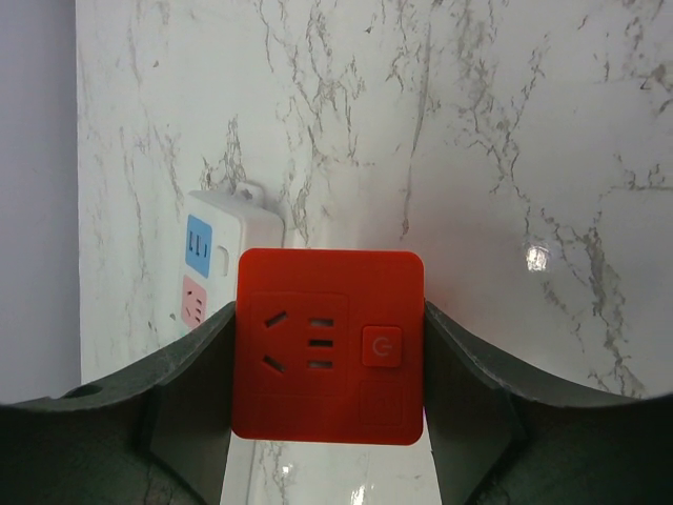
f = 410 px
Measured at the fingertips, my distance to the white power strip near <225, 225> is 11.0 cm.
